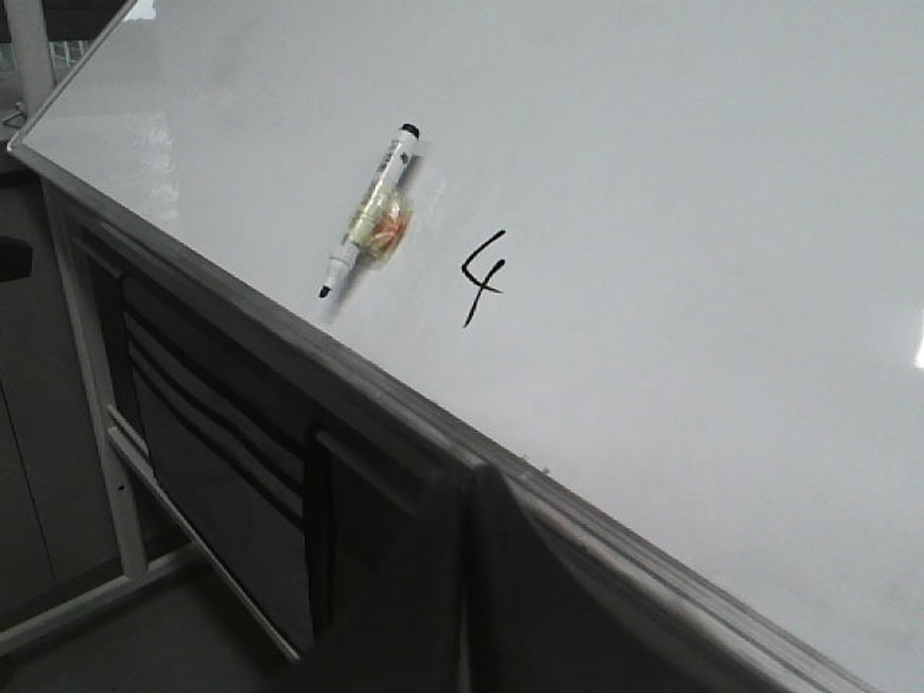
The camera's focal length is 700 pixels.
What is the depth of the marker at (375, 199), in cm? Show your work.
Actual size ≈ 12.9 cm
Endpoints: (323, 298), (414, 126)
Size in pixels = √((414 − 323)² + (298 − 126)²) = 195 px
Depth = focal length × actual size ÷ size in pixels = 700 × 12.9 ÷ 195 = 46.3 cm
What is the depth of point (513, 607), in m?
0.075
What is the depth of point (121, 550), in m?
1.236
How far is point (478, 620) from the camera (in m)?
0.089
